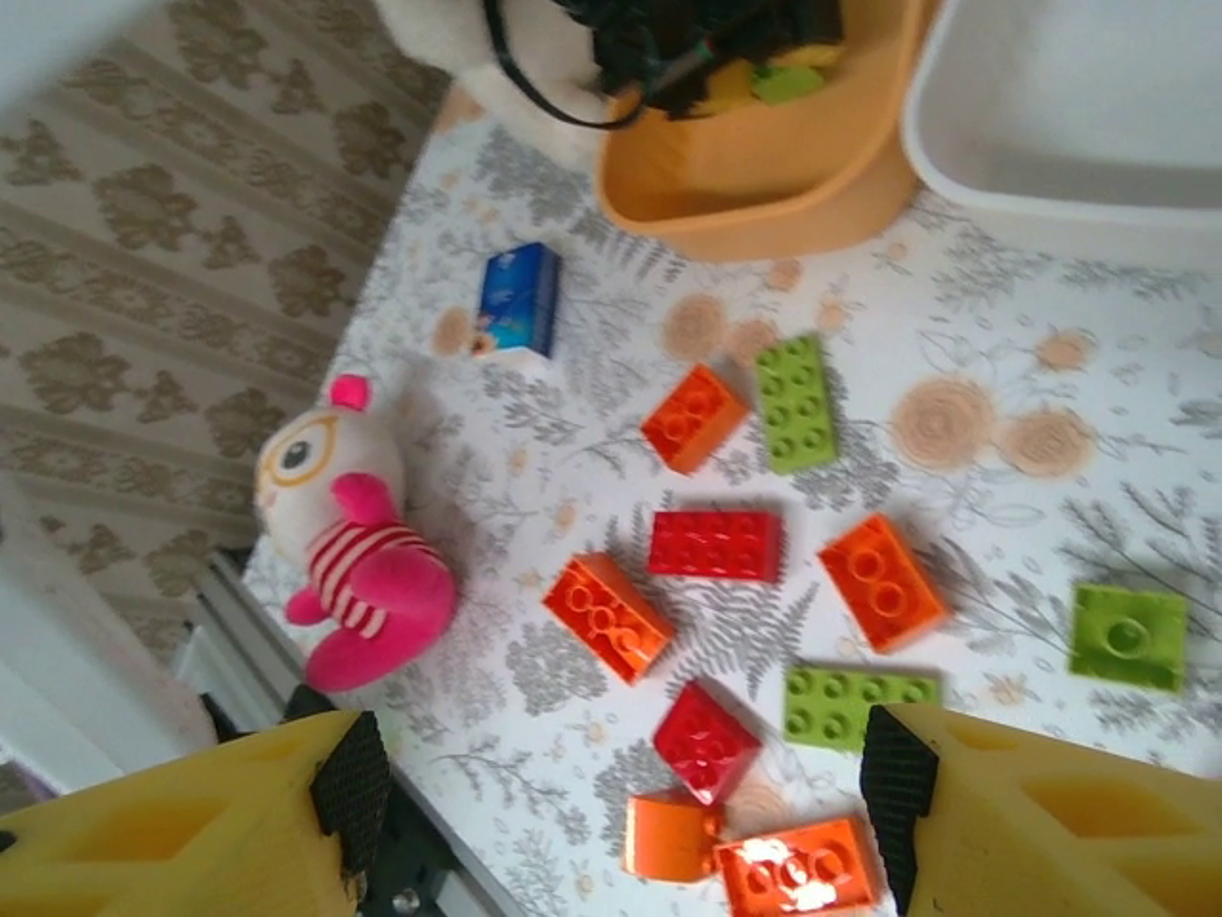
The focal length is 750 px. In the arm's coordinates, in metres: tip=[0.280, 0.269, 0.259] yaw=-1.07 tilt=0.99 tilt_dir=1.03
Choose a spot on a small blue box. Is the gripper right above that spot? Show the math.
Small blue box: pixel (516, 319)
Going straight down, the gripper lands at: (1020, 735)
Offset right in the image ≈ -0.233 m
Offset up in the image ≈ 0.249 m
Image right, in the arm's axes = (cos(yaw), sin(yaw)) = (cos(-1.07), sin(-1.07)) = (0.480, -0.877)
Image up, in the arm's axes = (-sin(yaw), cos(yaw)) = (0.877, 0.480)
Move = offset right × image right + offset up × image up = -0.233 × (0.480, -0.877) + 0.249 × (0.877, 0.480) = (0.107, 0.324) m
Target = tip + move = (0.280, 0.269) + (0.107, 0.324) = (0.387, 0.593) m
Length of the move = √(0.107² + 0.324²) = 0.341 m
Lined up (within 0.02 m)? 0.341 ≥ 0.02, so no
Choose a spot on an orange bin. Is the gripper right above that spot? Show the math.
Orange bin: pixel (799, 157)
Going straight down, the gripper lands at: (1020, 735)
Offset right in the image ≈ -0.048 m
Offset up in the image ≈ 0.289 m
Image right, in the arm's axes = (cos(yaw), sin(yaw)) = (cos(-1.07), sin(-1.07)) = (0.480, -0.877)
Image up, in the arm's axes = (-sin(yaw), cos(yaw)) = (0.877, 0.480)
Move = offset right × image right + offset up × image up = -0.048 × (0.480, -0.877) + 0.289 × (0.877, 0.480) = (0.230, 0.181) m
Target = tip + move = (0.280, 0.269) + (0.230, 0.181) = (0.510, 0.450) m
Length of the move = √(0.230² + 0.181²) = 0.293 m
Lined up (within 0.02 m)? 0.293 ≥ 0.02, so no
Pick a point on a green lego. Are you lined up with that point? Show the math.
Green lego: pixel (1127, 631)
Going straight down, the gripper lands at: (1020, 735)
Offset right in the image ≈ 0.042 m
Offset up in the image ≈ 0.032 m
Image right, in the arm's axes = (cos(yaw), sin(yaw)) = (cos(-1.07), sin(-1.07)) = (0.480, -0.877)
Image up, in the arm's axes = (-sin(yaw), cos(yaw)) = (0.877, 0.480)
Move = offset right × image right + offset up × image up = 0.042 × (0.480, -0.877) + 0.032 × (0.877, 0.480) = (0.048, -0.021) m
Target = tip + move = (0.280, 0.269) + (0.048, -0.021) = (0.328, 0.248) m
Length of the move = √(0.048² + (-0.021)²) = 0.052 m
Lined up (within 0.02 m)? 0.052 ≥ 0.02, so no
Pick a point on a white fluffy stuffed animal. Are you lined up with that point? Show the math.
White fluffy stuffed animal: pixel (443, 33)
Going straight down, the gripper lands at: (1020, 735)
Offset right in the image ≈ -0.185 m
Offset up in the image ≈ 0.358 m
Image right, in the arm's axes = (cos(yaw), sin(yaw)) = (cos(-1.07), sin(-1.07)) = (0.480, -0.877)
Image up, in the arm's axes = (-sin(yaw), cos(yaw)) = (0.877, 0.480)
Move = offset right × image right + offset up × image up = -0.185 × (0.480, -0.877) + 0.358 × (0.877, 0.480) = (0.225, 0.334) m
Target = tip + move = (0.280, 0.269) + (0.225, 0.334) = (0.505, 0.603) m
Length of the move = √(0.225² + 0.334²) = 0.403 m
Lined up (within 0.02 m)? 0.403 ≥ 0.02, so no
